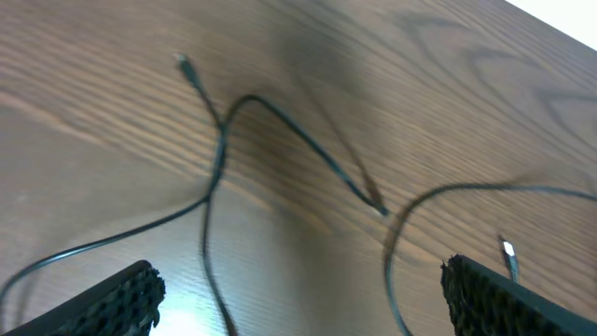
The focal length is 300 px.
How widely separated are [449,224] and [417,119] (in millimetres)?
117

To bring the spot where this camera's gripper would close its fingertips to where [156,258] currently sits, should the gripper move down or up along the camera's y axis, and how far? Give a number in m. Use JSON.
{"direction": "down", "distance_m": 0.043}

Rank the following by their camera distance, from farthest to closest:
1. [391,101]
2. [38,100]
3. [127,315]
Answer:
[391,101], [38,100], [127,315]

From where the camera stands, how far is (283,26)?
30.9 cm

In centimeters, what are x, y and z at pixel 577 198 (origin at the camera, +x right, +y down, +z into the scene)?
(33.5, 3.7, 36.2)

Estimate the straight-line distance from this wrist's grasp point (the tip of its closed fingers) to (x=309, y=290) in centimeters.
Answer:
20.2

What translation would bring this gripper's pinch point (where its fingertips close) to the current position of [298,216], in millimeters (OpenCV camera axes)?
(-2, 12, 192)

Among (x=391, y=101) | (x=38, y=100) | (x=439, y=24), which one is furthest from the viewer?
(x=439, y=24)

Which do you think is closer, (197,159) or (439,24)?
(197,159)

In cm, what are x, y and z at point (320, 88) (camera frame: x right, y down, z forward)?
(2.0, -8.1, 30.9)

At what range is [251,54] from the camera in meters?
0.298

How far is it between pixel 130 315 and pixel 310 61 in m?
0.280

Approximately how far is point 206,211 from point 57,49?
19.1cm

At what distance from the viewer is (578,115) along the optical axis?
38.0 cm

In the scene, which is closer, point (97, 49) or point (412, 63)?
point (97, 49)

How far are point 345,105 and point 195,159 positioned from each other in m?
0.157

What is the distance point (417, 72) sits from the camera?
1.105 ft

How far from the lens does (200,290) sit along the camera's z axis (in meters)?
0.261

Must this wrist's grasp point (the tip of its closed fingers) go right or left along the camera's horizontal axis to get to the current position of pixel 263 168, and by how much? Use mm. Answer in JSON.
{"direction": "left", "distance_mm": 34}

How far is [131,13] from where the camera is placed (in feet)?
0.912

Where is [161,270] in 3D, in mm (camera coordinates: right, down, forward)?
(-118, 87, 256)

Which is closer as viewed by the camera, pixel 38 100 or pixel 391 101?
pixel 38 100

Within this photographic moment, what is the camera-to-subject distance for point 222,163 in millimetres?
278

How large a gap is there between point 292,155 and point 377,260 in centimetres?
13.3

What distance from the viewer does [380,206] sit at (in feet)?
1.006

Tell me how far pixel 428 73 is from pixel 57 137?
0.369 meters

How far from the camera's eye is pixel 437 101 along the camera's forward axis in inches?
13.29
